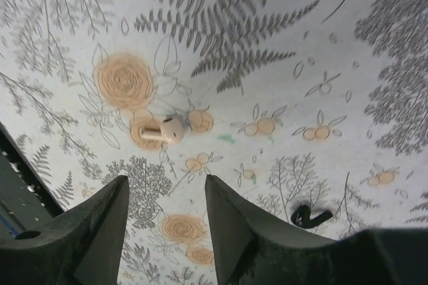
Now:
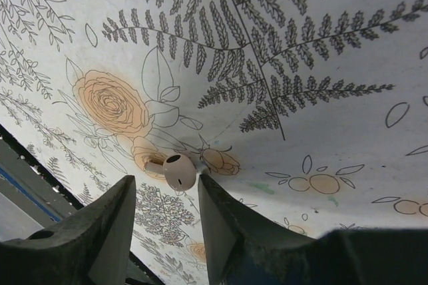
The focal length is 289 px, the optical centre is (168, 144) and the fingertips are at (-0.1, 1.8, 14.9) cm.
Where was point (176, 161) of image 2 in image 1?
[169, 122]
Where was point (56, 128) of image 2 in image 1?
[62, 111]
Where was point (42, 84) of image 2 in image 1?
[65, 67]
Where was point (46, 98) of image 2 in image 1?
[63, 81]
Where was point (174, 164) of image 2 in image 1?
[167, 127]
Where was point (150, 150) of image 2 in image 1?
[147, 118]
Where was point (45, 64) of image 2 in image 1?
[76, 50]
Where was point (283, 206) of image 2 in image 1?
[240, 153]
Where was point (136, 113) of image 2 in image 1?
[143, 86]
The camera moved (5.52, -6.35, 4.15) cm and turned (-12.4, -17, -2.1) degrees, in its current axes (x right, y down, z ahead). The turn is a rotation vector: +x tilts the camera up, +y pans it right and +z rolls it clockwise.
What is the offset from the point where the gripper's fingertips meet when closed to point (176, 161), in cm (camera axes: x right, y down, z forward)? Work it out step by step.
Same point in image 1: (169, 122)
Lens distortion: small
With the camera's turn undone = (169, 122) rotated by (12.4, 17, 2.1) degrees = (262, 56)
Disparity in y = 56 - 161 = -105 px
Pixels from centre = 56 - 144 = -88 px
Depth = (focal length · move down - pixels from centre · move ahead) / disparity = (289 · (-6.35) - (-88) · 4.15) / (-105) = (-1835.15 - (-365.2)) / (-105) = -1469.95 / (-105) = 14.0 cm
Right of the camera = (x - centre x) · depth / focal length = (176 - 168) · 14.0 / 289 = 0.4 cm
Down from the camera = (y - centre y) · depth / focal length = (161 - 144) · 14.0 / 289 = 0.8 cm
From the fingertips = (right, down, depth) - fingertips = (0.4, 0.8, 14.0) - (-0.1, 1.8, 14.9) = (0.5, -1.0, -0.9) cm
Between the fingers? maybe
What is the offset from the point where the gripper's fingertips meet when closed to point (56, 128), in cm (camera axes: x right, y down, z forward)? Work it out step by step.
Same point in image 1: (62, 111)
Lens distortion: small
With the camera's turn undone = (62, 111) rotated by (12.4, 17, 2.1) degrees = (152, 46)
Disparity in x = 152 - 56 = 96 px
Pixels from centre = 152 - 168 = -16 px
Depth = (focal length · move right - pixels from centre · move ahead) / disparity = (289 · 5.52 - (-16) · 4.15) / 96 = (1595.28 - (-66.4)) / 96 = 1661.68 / 96 = 17.3 cm
Right of the camera = (x - centre x) · depth / focal length = (56 - 168) · 17.3 / 289 = -6.7 cm
Down from the camera = (y - centre y) · depth / focal length = (128 - 144) · 17.3 / 289 = -1.0 cm
From the fingertips = (right, down, depth) - fingertips = (-6.7, -1.0, 17.3) - (-0.1, 1.8, 14.9) = (-6.6, -2.8, 2.4) cm
Between the fingers? no
